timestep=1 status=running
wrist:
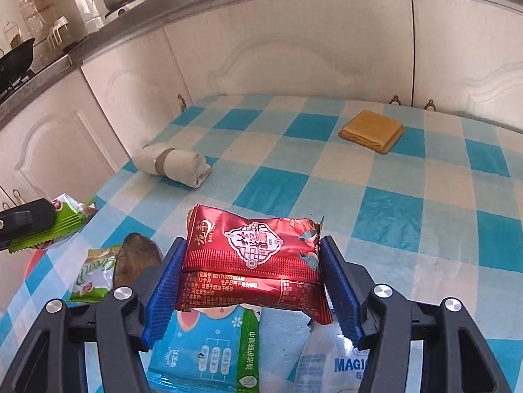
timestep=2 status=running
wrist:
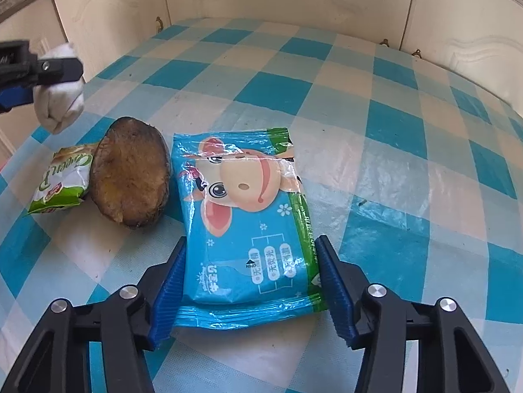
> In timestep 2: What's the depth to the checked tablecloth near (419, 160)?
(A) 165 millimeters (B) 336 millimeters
A
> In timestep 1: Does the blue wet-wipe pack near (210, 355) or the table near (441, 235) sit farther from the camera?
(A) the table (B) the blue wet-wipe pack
A
